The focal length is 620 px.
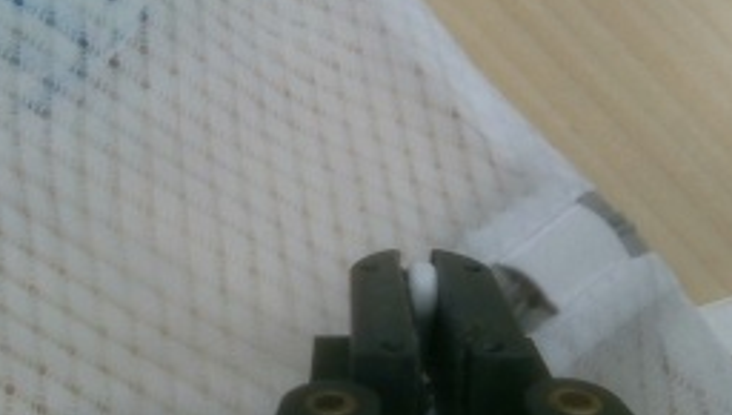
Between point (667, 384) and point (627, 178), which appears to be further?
point (627, 178)

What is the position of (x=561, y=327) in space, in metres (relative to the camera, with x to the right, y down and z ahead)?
(0.035, 0.022, 0.111)

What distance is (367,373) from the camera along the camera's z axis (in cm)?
7.5

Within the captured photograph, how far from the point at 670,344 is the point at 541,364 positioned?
0.170 feet

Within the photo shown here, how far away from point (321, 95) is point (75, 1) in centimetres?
6.2

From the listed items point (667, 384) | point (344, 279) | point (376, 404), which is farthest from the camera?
point (344, 279)

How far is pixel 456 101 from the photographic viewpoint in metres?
0.151

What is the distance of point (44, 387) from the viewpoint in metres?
0.123

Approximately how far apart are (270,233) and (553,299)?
0.203 feet

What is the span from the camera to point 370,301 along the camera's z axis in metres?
0.087

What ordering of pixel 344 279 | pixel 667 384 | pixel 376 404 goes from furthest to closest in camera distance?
1. pixel 344 279
2. pixel 667 384
3. pixel 376 404

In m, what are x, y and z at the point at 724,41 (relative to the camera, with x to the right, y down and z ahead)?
(0.091, -0.042, 0.162)

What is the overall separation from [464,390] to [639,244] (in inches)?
2.43

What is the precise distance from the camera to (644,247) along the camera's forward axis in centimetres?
12.2

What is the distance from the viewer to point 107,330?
12.8cm

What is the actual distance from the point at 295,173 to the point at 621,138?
0.078m

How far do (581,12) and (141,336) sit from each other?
133mm

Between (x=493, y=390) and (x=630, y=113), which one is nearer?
(x=493, y=390)

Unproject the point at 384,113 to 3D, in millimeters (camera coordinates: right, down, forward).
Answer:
(4, -22, 150)

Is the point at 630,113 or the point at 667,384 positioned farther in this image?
the point at 630,113

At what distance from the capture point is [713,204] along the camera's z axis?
0.475 ft

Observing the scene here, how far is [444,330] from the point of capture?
0.279 feet

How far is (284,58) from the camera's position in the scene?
15.4 centimetres
